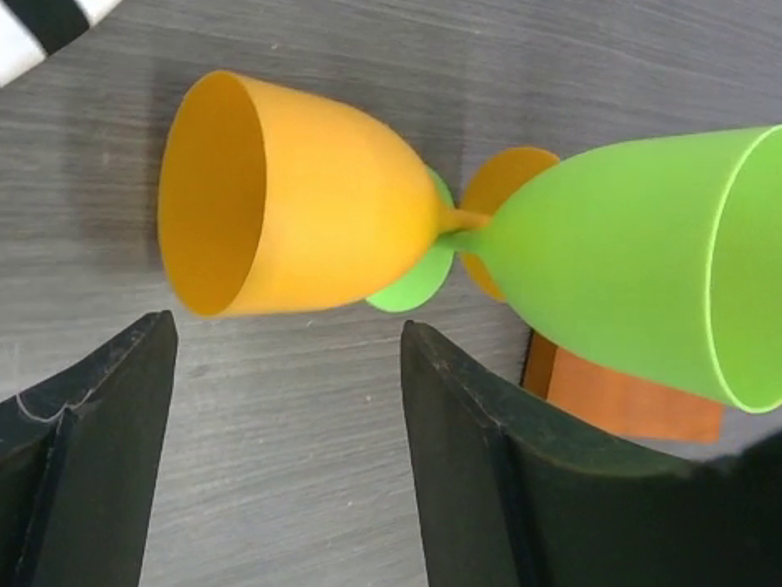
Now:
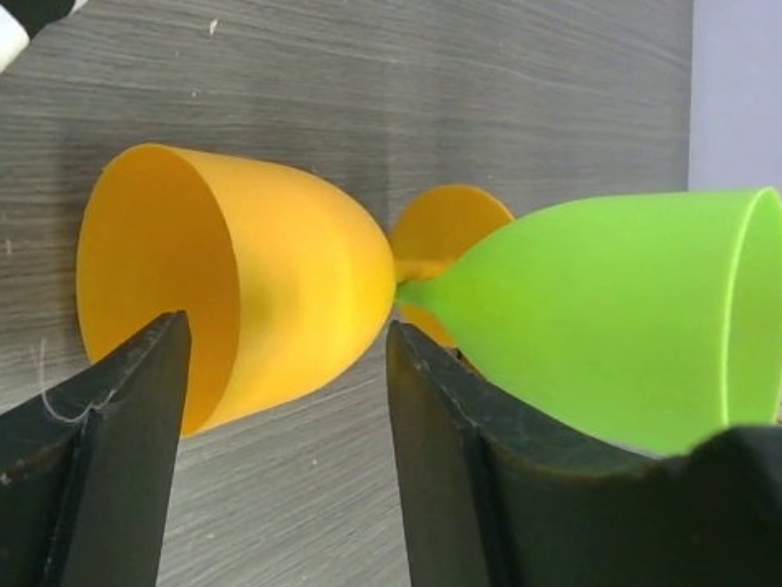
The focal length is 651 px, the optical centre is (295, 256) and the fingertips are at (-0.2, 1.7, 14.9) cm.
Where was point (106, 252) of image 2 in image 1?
[182, 169]
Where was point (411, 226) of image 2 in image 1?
[479, 186]
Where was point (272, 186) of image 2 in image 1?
[321, 119]
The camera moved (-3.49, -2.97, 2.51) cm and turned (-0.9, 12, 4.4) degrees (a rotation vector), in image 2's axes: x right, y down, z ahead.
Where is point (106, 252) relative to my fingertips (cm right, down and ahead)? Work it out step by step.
Match in image 1: (182, 169)
Lens distortion: small
Corrected for the turn = (182, 169) rotated by (0.9, -12, -4.4) degrees = (26, 168)
Disparity in y = 168 - 252 = -84 px
Pixels from centre = 168 - 256 = -88 px
Depth = (focal length * move down - pixels from centre * move ahead) / disparity = (651 * (-2.97) - (-88) * 2.51) / (-84) = (-1933.47 - (-220.88)) / (-84) = -1712.59 / (-84) = 20.4 cm
Right of the camera = (x - centre x) * depth / focal length = (106 - 295) * 20.4 / 651 = -5.9 cm
Down from the camera = (y - centre y) * depth / focal length = (252 - 256) * 20.4 / 651 = -0.1 cm
Offset = (right, down, depth) - fingertips = (-5.9, -0.1, 20.4) - (-0.2, 1.7, 14.9) = (-5.7, -1.8, 5.5) cm
Between the fingers? no
